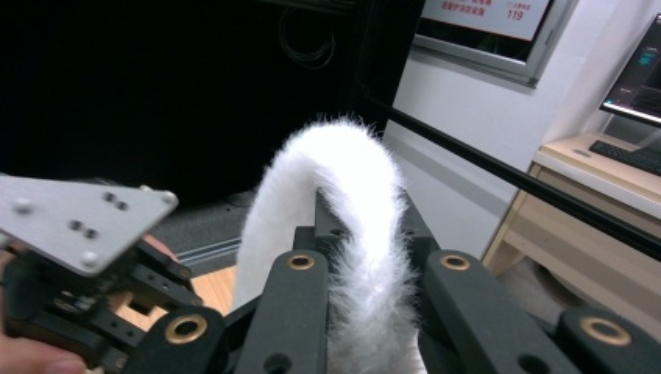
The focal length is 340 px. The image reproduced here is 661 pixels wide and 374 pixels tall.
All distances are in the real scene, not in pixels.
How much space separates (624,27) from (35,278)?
1487 mm

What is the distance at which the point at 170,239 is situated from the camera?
1485 millimetres

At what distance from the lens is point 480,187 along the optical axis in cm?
136.6

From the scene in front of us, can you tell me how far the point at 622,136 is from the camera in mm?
1514

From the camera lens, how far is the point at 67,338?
17.1 cm

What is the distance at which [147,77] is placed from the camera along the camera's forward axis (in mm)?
1086

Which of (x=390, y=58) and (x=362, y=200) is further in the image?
(x=390, y=58)

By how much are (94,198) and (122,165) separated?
120.9 centimetres

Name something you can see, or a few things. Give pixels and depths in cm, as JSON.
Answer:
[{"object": "white fur", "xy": [367, 257], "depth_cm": 8.1}]

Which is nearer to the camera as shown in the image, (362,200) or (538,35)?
(362,200)

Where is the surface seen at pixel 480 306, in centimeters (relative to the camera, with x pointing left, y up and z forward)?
(-2.6, -2.0, 5.8)

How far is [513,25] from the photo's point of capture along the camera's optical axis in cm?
112.6

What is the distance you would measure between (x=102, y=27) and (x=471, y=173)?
4.450ft

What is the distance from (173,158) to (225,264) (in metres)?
0.480

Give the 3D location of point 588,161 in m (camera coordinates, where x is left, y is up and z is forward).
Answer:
(-0.850, 0.083, 1.104)

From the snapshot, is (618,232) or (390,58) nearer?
(618,232)

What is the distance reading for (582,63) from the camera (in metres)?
1.023

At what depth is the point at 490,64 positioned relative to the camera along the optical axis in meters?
1.214
